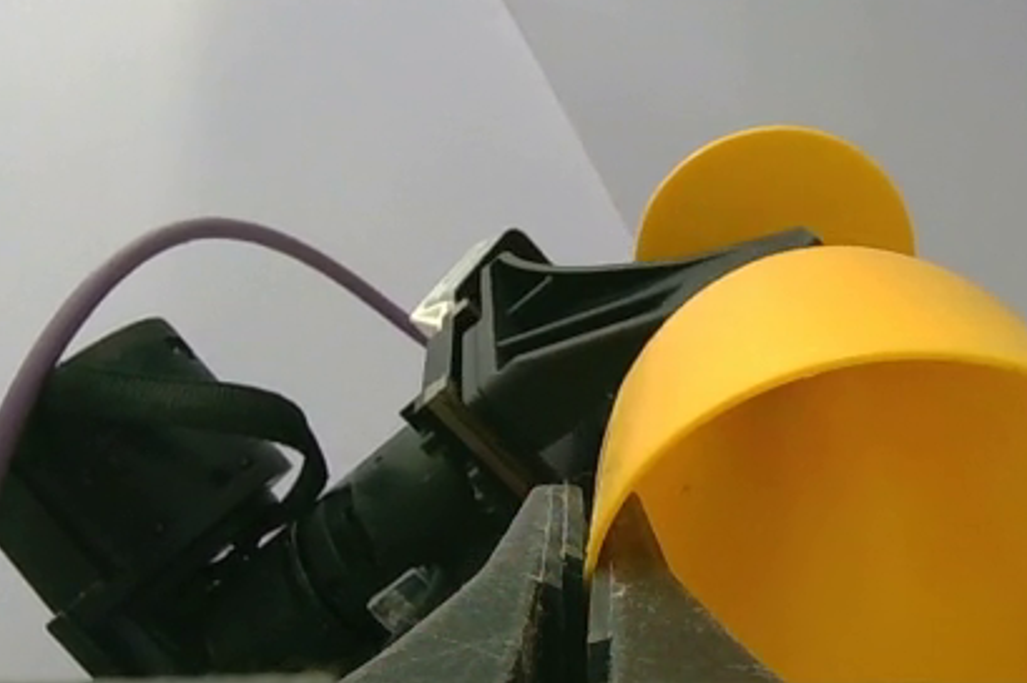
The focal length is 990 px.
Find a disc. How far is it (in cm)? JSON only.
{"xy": [769, 179], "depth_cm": 25.8}
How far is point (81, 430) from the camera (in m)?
0.262
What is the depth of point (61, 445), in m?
0.262
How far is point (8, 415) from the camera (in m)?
0.258
